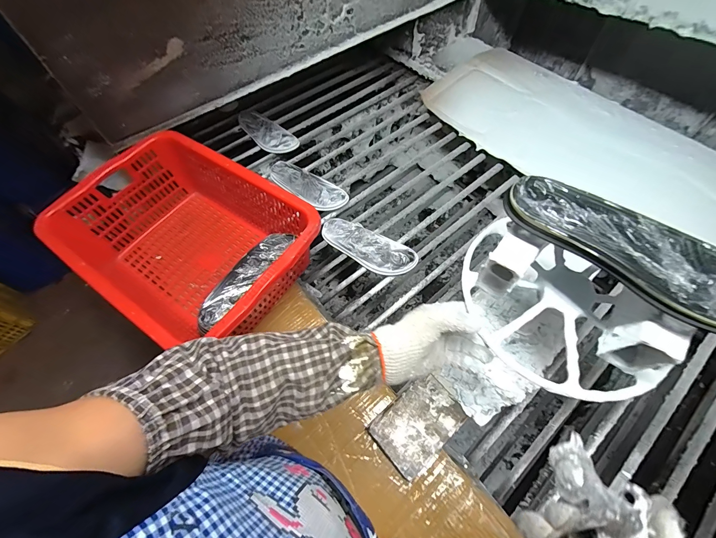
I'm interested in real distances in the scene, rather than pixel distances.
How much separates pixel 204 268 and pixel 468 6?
1344 mm

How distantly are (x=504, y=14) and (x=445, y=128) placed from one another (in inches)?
32.06

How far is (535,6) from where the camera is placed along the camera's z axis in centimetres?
137.7

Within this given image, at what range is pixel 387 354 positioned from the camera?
0.370 metres

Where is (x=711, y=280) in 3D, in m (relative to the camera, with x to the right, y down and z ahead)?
(0.358, 0.011, 0.318)

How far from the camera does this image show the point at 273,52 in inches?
33.76

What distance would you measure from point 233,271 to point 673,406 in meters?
0.936

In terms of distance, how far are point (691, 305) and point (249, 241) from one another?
80.3 cm

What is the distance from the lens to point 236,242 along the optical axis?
0.811 meters

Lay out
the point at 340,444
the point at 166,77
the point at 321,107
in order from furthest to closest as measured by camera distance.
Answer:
the point at 321,107 > the point at 166,77 > the point at 340,444

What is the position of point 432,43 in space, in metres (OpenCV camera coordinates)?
(0.288, -0.869, 1.215)

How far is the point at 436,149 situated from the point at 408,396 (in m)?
0.832

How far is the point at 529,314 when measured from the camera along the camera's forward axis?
0.431 metres

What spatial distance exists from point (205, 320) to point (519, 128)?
1.007 m

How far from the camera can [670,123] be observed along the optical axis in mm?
1276

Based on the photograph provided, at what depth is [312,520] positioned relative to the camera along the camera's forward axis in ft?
1.004

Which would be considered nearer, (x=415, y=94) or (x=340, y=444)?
(x=340, y=444)

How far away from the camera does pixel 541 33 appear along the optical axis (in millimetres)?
1444

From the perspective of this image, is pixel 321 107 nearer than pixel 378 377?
No

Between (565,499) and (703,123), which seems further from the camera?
(703,123)

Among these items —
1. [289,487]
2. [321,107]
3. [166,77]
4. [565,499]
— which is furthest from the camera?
[321,107]

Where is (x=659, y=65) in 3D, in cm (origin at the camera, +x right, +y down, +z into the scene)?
(115.2, -77.6, 120.1)

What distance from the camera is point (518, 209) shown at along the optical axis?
0.364 m
